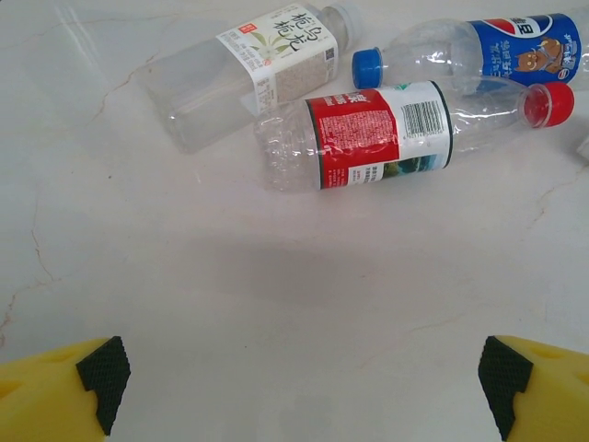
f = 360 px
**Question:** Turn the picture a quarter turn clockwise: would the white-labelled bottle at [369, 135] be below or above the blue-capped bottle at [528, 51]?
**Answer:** Above.

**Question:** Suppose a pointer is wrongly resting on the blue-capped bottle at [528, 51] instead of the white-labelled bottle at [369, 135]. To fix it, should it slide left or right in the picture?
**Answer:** Left.

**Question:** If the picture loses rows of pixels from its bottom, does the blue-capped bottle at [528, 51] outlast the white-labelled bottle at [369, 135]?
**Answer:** Yes.

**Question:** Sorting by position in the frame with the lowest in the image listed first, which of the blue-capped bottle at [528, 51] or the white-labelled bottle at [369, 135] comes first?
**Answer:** The white-labelled bottle.

